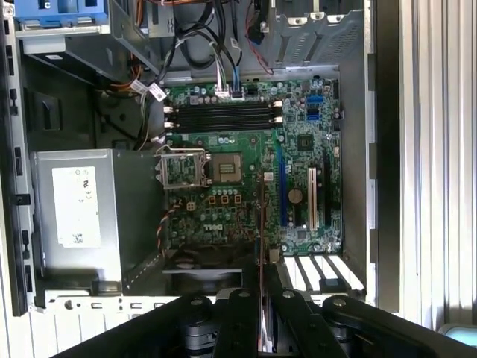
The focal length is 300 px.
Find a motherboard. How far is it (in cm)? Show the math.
Position in the image: (269, 138)
Opposite edges: (157, 166), (340, 166)
Span in pixels = 340 - 157 = 183 px
Physical span ≈ 24.7 cm
Distance = focal length · physical span / span in pixels = 300 · 24.7 / 183 = 40.5 cm
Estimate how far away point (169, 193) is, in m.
0.418
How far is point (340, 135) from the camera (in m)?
0.400
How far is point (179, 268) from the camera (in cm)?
28.6
